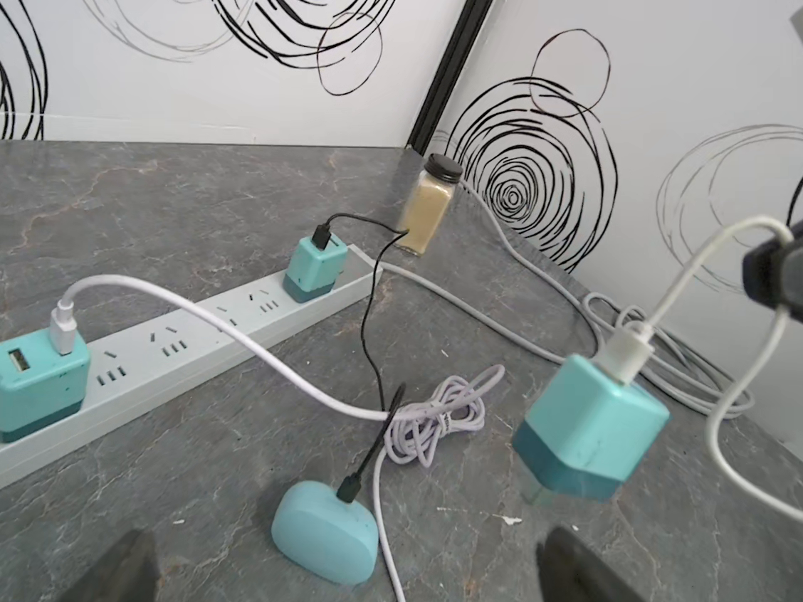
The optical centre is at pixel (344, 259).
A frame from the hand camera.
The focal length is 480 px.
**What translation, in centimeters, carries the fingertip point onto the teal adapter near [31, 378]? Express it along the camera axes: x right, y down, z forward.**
(-14.0, -0.5, 11.9)

